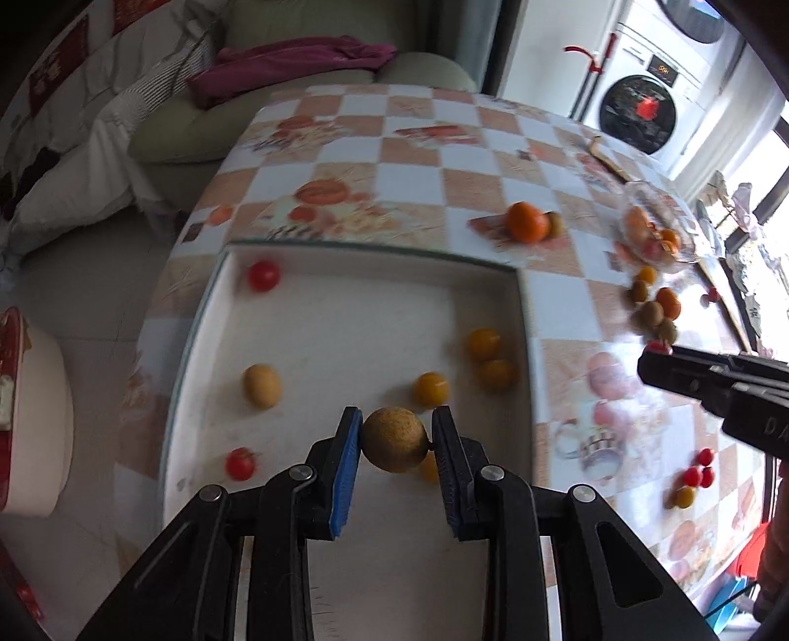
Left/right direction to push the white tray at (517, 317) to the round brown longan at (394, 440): left.
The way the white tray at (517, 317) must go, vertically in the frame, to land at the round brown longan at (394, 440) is down.
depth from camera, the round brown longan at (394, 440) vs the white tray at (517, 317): closer
